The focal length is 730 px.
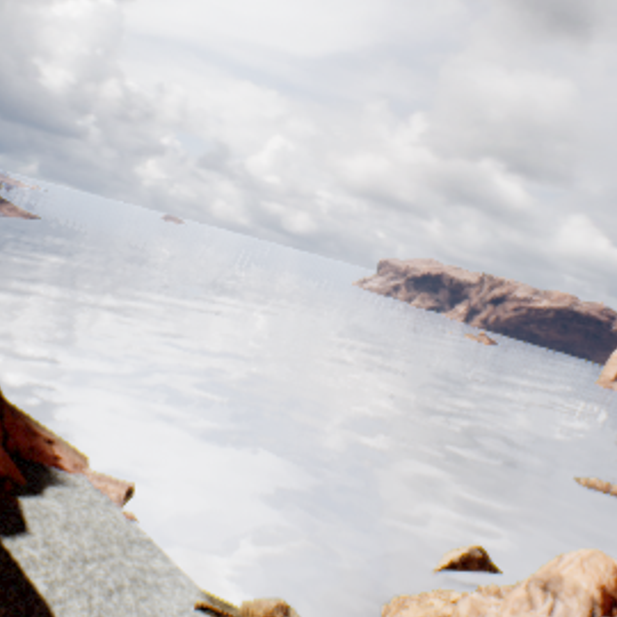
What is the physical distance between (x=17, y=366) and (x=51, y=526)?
24.9m

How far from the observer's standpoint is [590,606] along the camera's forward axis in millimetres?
22814

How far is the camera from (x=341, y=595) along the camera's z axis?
102ft

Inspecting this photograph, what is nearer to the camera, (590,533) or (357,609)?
(357,609)

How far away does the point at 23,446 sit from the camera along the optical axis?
31.7 metres

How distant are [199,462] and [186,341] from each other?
105ft

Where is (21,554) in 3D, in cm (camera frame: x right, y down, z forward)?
(-835, 680, 2272)

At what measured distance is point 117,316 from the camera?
245 feet

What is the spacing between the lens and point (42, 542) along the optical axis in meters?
24.0

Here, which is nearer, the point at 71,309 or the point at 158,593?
the point at 158,593

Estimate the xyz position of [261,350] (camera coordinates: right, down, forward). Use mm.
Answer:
(-5089, 3722, 78818)

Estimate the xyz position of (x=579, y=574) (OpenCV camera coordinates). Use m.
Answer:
(7.75, 7.33, 23.66)

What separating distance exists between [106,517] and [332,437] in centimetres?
2510

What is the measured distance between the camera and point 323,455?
159 ft

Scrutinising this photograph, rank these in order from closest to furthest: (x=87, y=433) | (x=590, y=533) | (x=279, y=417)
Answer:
(x=87, y=433) < (x=590, y=533) < (x=279, y=417)

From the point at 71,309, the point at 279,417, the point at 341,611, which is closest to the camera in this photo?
the point at 341,611

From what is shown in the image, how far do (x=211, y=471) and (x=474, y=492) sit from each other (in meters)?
18.9

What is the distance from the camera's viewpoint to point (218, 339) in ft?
256

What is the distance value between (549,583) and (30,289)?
64.4 meters

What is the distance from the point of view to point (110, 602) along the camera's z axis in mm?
23387

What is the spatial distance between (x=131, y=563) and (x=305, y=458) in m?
20.8

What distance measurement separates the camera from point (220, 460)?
42021 millimetres
